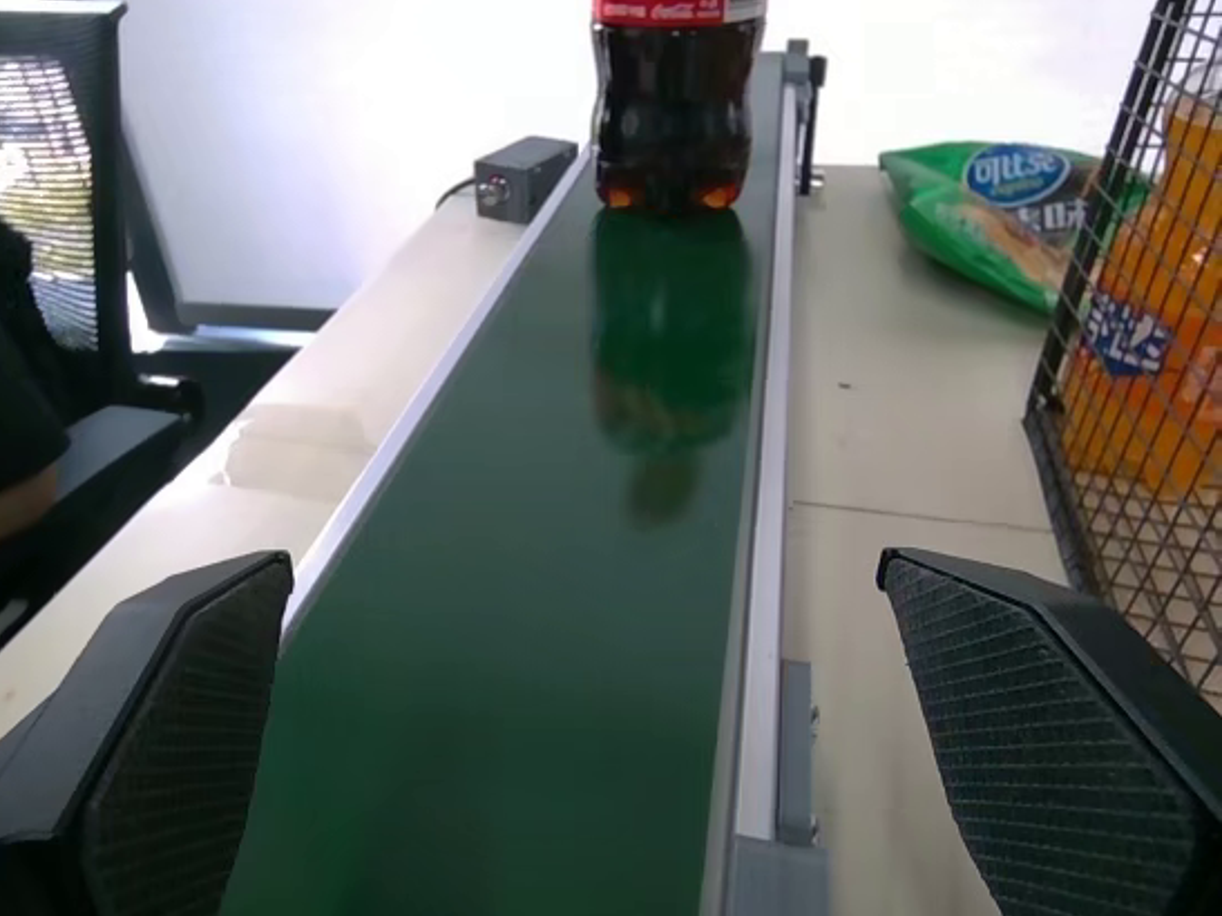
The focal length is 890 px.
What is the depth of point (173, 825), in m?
0.068
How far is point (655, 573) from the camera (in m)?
0.166
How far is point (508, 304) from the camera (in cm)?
27.4
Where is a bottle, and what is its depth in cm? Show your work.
Location: (678, 27)
Edge pixels: (599, 82), (747, 82)
Size in pixels = 747 − 599 = 148 px
Real size ≈ 5.3 cm
Depth = focal length × real size ÷ size in pixels = 890 × 5.3 ÷ 148 = 31.9 cm
